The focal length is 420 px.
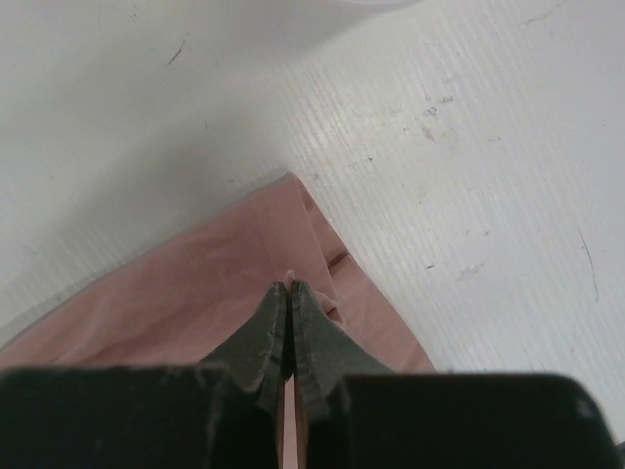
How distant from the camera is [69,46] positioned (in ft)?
0.64

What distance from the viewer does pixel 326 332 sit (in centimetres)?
9.5

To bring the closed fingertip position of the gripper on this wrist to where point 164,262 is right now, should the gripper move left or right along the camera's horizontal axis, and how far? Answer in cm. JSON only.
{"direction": "left", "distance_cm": 7.0}

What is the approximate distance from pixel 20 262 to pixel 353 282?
18.2 cm

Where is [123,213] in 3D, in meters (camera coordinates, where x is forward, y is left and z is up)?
(0.217, 0.101, 0.011)

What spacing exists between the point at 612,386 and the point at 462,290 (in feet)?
0.43

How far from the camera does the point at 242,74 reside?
20.8cm

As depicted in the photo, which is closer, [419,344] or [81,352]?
[81,352]

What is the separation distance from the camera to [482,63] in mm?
221

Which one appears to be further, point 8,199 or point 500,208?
point 500,208

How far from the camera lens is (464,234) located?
9.53 inches

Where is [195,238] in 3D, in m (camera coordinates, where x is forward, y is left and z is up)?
(0.219, 0.063, -0.002)

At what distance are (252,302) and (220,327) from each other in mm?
24

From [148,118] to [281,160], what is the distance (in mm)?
71

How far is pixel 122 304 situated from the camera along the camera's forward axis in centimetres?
22.2

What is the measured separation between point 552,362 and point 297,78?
233 mm

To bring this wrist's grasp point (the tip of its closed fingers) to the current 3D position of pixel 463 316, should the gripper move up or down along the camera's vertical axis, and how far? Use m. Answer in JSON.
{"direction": "down", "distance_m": 0.031}

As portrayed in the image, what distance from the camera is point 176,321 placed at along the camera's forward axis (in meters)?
0.23

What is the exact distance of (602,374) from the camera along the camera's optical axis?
0.907ft

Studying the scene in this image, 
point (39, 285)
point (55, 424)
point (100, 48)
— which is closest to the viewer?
point (55, 424)

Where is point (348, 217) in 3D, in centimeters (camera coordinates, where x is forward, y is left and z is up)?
(23.2, -1.9, 1.0)

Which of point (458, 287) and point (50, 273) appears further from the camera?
point (458, 287)

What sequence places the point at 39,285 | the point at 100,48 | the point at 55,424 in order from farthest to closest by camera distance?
the point at 39,285 > the point at 100,48 > the point at 55,424

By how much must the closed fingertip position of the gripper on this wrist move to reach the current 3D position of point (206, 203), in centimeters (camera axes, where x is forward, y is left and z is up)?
(7.2, 4.8, 3.4)

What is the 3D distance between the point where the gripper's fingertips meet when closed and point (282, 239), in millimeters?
78

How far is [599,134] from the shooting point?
0.24 m

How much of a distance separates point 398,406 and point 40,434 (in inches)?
1.01
